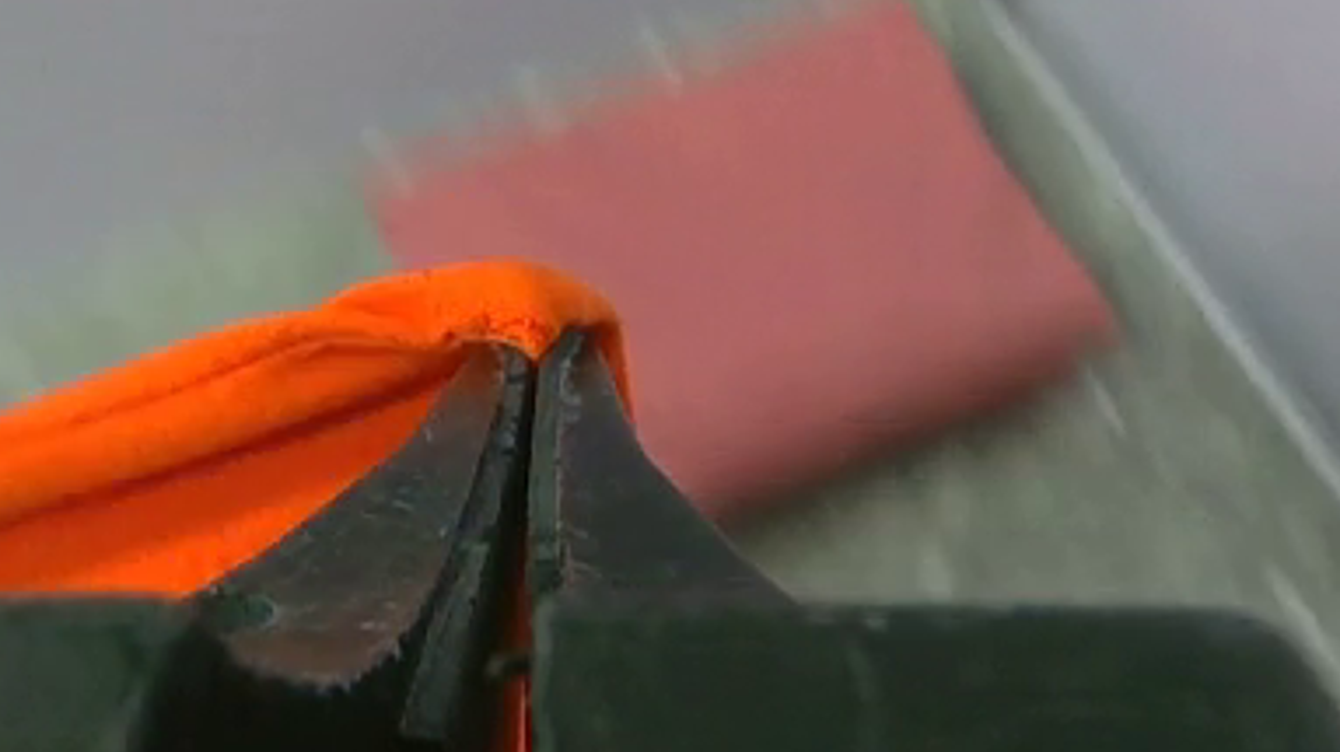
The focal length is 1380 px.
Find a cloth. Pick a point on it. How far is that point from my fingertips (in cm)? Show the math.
Where the fingertips would meet: pixel (538, 363), depth ≈ 14.9 cm
Cloth: pixel (834, 271), depth ≈ 56.0 cm
Forward = object depth − fingertip depth = 56.0 − 14.9 = 41.1 cm
Right of the fingertips ≈ 10.5 cm
Down from the fingertips ≈ 1.3 cm
Straight-line distance = √(forward² + right² + down²) = √(41.1² + 10.5² + 1.3²) = 42.4 cm
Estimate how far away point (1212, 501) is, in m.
0.543
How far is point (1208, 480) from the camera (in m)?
0.548
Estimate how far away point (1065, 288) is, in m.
0.558
